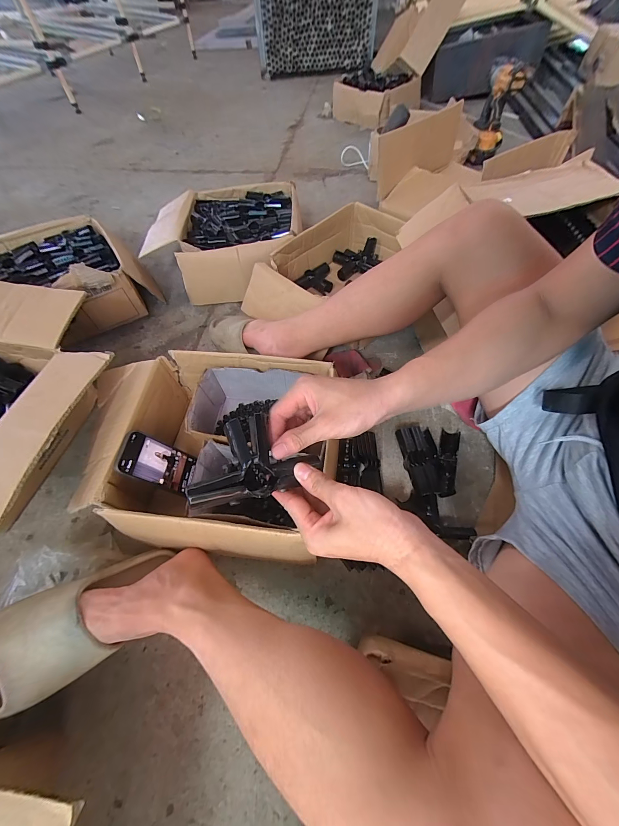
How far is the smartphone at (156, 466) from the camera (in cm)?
50.6
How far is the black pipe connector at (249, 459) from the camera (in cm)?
30.5
